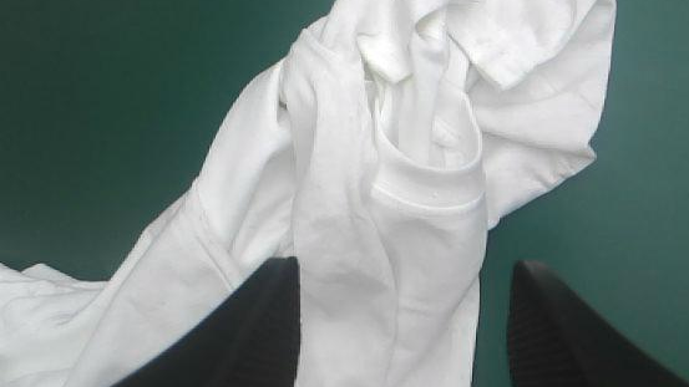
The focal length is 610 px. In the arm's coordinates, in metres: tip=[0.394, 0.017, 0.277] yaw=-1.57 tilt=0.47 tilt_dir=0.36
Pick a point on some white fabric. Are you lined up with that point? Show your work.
White fabric: pixel (439, 102)
Where the gripper would land: (464, 233)
Error right in the image ≈ -0.012 m
Error up in the image ≈ 0.064 m
Image right, in the arm's axes = (cos(yaw), sin(yaw)) = (cos(-1.57), sin(-1.57)) = (0.001, -1.000)
Image up, in the arm's axes = (-sin(yaw), cos(yaw)) = (1.000, 0.001)
Move = error right × image right + error up × image up = -0.012 × (0.001, -1.000) + 0.064 × (1.000, 0.001) = (0.064, 0.012) m
Target = tip + move = (0.394, 0.017) + (0.064, 0.012) = (0.458, 0.029) m
Length of the move = √(0.064² + 0.012²) = 0.065 m
Lined up (within 0.02 m)? 0.065 ≥ 0.02, so no
